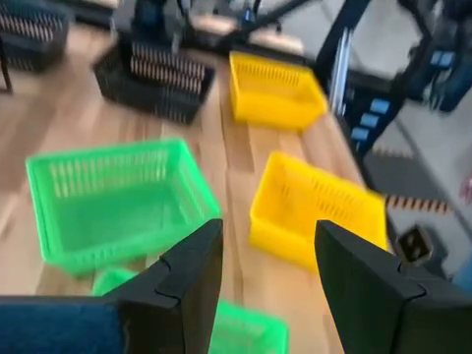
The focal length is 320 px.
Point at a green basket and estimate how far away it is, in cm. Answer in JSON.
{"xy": [122, 196], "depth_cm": 35.3}
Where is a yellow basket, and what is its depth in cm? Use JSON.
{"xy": [262, 84], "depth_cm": 58.2}
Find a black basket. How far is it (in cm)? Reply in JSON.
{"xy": [152, 72], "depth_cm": 51.8}
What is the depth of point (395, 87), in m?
0.74
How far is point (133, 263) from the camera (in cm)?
30.9
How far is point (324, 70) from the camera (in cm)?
65.8
